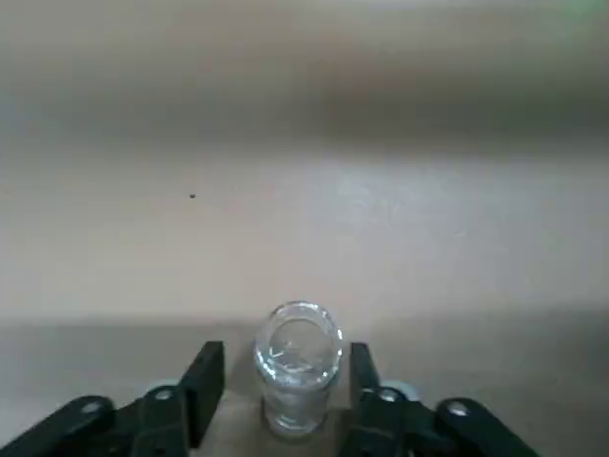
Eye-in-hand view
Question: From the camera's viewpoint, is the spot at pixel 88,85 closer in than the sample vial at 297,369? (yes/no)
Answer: no

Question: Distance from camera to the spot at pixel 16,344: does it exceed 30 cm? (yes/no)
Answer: no

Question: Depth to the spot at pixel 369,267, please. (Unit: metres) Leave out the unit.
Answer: 0.196

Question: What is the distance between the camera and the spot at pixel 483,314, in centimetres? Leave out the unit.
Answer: 18.1

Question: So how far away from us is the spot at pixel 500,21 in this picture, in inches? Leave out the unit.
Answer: 13.7

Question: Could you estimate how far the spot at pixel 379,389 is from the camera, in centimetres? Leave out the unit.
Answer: 10.6

